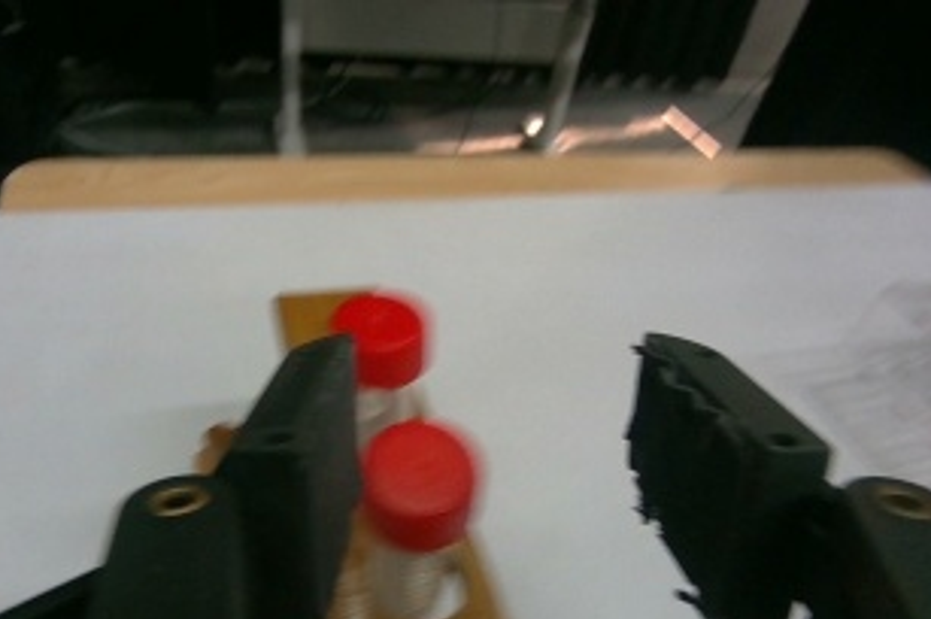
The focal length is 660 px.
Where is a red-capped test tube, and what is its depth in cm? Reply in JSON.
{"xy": [420, 462], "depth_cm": 11.1}
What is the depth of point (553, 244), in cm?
41.8
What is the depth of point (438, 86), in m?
2.18
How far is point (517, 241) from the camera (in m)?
0.41
